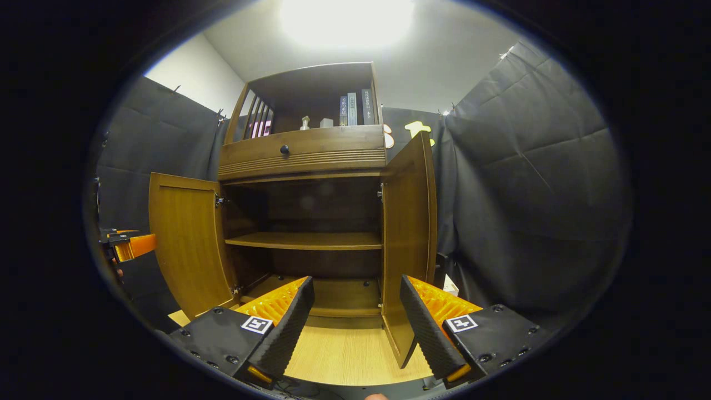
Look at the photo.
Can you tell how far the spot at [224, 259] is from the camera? It's 481 mm away.
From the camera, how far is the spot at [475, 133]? The camera is 811 mm from the spot at [475, 133].
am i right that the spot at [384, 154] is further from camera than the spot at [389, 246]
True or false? true
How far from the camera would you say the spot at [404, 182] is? Its depth is about 278 mm.
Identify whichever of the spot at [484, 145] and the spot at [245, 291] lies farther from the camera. The farther one is the spot at [484, 145].
